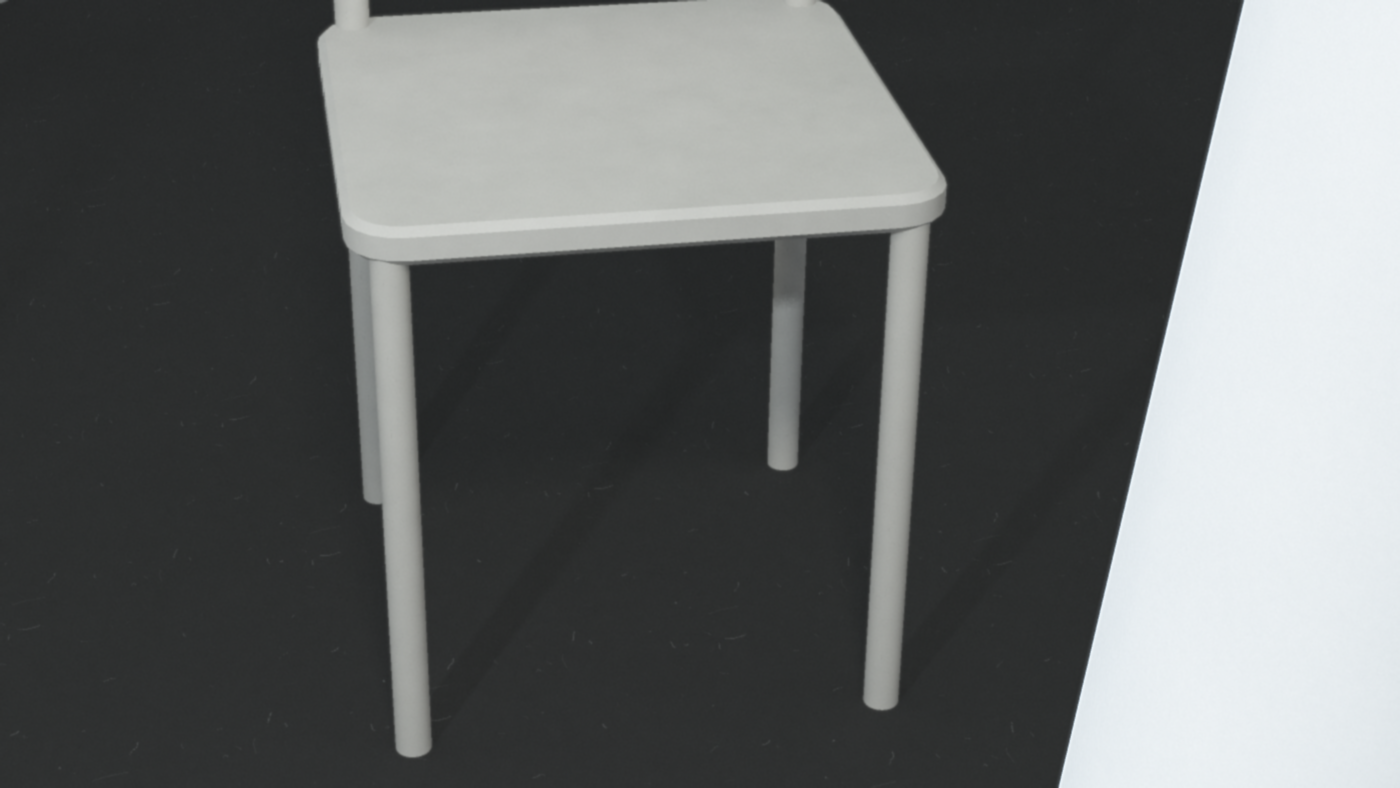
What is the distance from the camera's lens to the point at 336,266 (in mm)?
2697

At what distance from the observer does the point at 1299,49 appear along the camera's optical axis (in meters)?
0.204

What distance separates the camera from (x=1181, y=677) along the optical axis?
0.234 metres

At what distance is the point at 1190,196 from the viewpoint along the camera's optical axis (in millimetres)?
2889

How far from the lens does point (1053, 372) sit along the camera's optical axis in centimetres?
251.3

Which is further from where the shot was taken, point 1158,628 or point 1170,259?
point 1170,259

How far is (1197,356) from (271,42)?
123.44 inches

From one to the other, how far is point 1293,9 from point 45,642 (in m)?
1.981

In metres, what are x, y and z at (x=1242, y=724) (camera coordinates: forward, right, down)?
(0.229, 0.050, 0.030)

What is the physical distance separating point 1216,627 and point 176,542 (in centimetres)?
205.5

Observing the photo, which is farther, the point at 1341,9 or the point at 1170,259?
the point at 1170,259

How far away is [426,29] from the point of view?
6.741 feet

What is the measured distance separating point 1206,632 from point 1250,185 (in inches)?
1.70

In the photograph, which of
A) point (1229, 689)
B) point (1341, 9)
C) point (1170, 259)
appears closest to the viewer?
point (1341, 9)

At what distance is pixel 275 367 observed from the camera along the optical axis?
249.8 cm

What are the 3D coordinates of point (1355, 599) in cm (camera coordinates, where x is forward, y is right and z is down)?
(21.6, 5.7, 1.8)

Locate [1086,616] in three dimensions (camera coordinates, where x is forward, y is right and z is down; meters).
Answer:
(2.135, 0.332, 0.191)

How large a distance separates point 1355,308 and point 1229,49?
125.61 inches

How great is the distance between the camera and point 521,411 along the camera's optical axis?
7.965 ft

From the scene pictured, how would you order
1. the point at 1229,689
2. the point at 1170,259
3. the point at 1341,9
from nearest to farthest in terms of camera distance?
the point at 1341,9 < the point at 1229,689 < the point at 1170,259

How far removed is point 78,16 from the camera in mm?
3337
